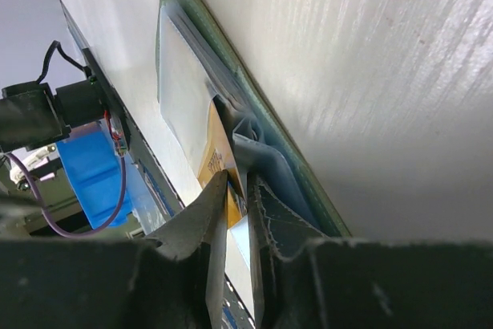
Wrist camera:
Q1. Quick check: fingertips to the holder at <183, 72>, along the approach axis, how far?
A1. Approximately 40 mm.

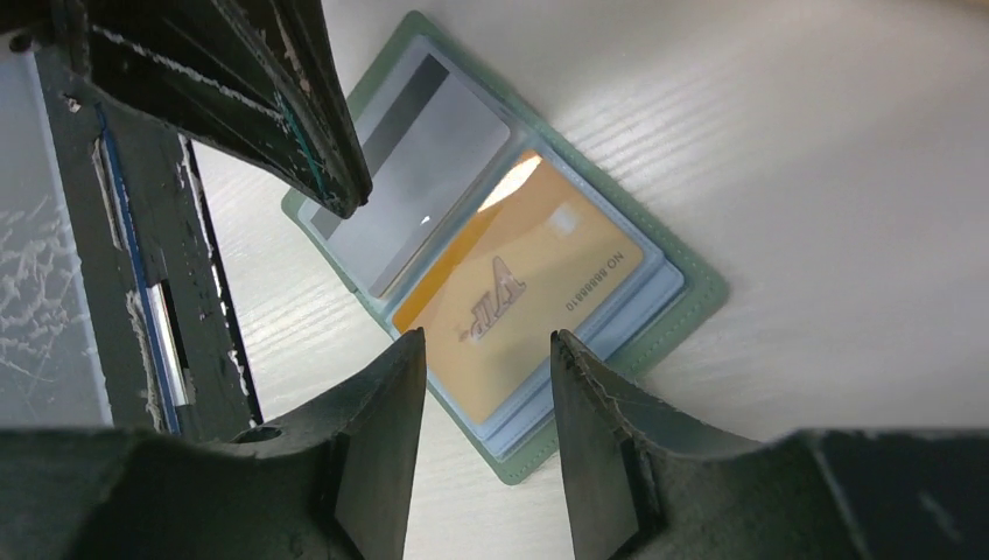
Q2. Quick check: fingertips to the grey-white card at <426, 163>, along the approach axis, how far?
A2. Approximately 75 mm.

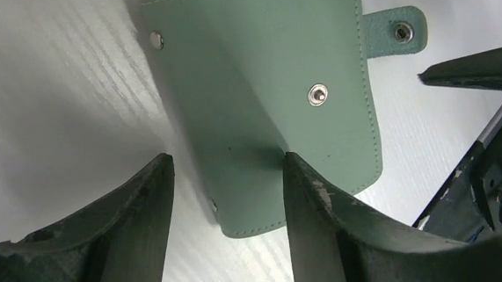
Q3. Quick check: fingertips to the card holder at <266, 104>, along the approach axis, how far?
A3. Approximately 13 mm.

